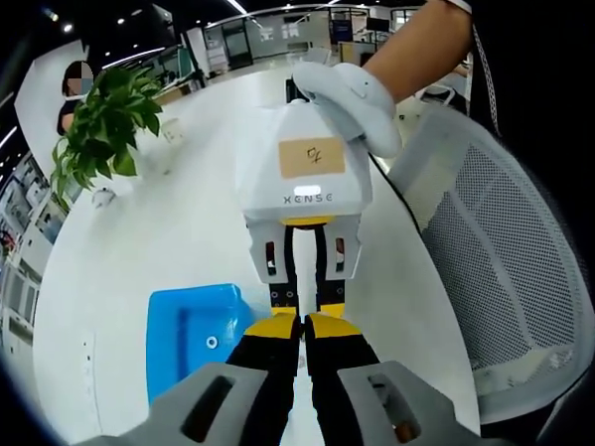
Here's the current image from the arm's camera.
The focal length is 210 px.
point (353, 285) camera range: 0.23 m
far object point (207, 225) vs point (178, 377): point (207, 225)
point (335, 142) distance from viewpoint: 0.08 m
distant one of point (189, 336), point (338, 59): point (338, 59)
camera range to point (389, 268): 0.24 m
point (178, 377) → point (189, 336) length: 0.06 m
